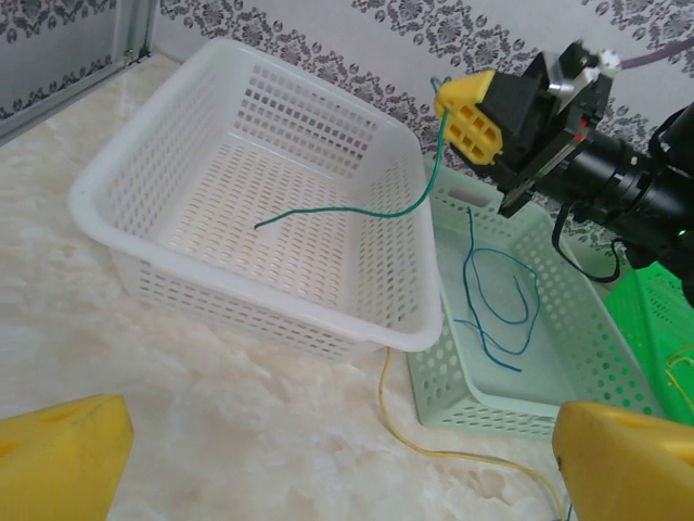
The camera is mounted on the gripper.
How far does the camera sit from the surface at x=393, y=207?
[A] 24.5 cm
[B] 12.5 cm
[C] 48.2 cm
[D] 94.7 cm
[C]
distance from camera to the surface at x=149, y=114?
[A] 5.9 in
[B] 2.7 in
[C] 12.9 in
[C]
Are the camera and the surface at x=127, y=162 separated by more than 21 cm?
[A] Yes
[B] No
[A]
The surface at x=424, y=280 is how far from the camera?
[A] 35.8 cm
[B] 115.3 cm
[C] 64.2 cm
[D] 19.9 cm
[A]
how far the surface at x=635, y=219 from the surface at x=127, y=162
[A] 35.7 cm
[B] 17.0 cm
[A]
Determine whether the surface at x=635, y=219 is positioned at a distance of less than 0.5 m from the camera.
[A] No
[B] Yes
[B]
